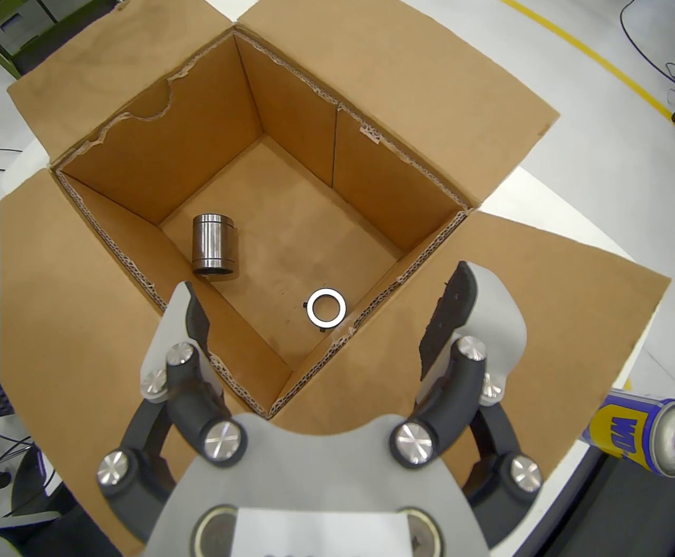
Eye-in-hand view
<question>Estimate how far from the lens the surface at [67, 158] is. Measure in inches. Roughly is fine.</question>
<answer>9</answer>
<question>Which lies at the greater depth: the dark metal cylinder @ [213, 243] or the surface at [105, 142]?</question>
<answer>dark metal cylinder @ [213, 243]</answer>
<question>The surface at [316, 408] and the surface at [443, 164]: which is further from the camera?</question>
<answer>surface at [443, 164]</answer>
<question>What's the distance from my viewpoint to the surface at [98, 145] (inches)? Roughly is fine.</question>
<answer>9</answer>
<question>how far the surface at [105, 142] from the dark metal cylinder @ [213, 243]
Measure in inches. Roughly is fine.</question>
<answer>6</answer>
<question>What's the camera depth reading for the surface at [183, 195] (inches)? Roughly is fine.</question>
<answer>14</answer>
